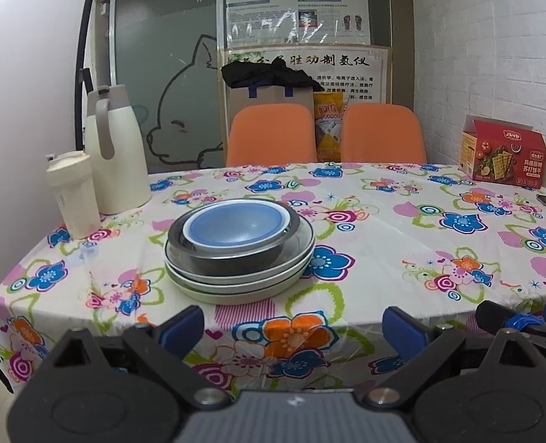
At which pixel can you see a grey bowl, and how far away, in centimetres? [233, 263], 27 centimetres
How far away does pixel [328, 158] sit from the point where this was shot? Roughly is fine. 150 centimetres from the camera.
